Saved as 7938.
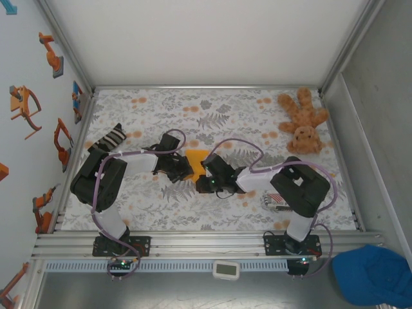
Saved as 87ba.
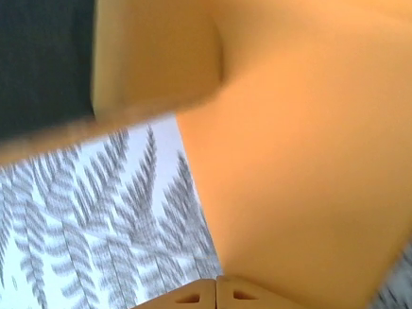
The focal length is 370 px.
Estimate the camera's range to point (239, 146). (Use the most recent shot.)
8.8cm
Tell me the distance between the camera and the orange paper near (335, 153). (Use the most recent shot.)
7.4cm
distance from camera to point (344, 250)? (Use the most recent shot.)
7.5cm
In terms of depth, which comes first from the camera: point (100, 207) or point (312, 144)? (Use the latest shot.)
point (312, 144)
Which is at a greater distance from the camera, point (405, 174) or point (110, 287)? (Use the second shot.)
point (110, 287)
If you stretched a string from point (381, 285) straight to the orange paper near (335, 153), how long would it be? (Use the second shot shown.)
2.7cm
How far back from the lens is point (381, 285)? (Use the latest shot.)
7.2cm
